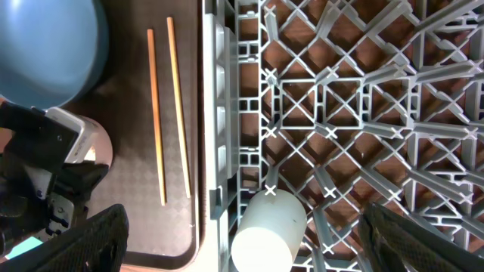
[request] Which way in the onboard image, up or down, gets the tool pointing at the light blue bowl at (54, 40)?
[reply] up
[request] Left of the end effector or right of it, where's the wooden chopstick at (178, 104)?
[reply] left
[request] What's the approach distance from the fingertips to the wooden chopstick at (178, 104)? No need to be exact.
[reply] roughly 0.24 meters
[request] Operator question: is the light blue bowl at (54, 40) to the gripper's left in this view? Write 1 for yes and 0 for no.
[reply] 1
[request] i need the depth for the light blue bowl at (54, 40)
No need to be exact.
[reply] roughly 0.35 meters
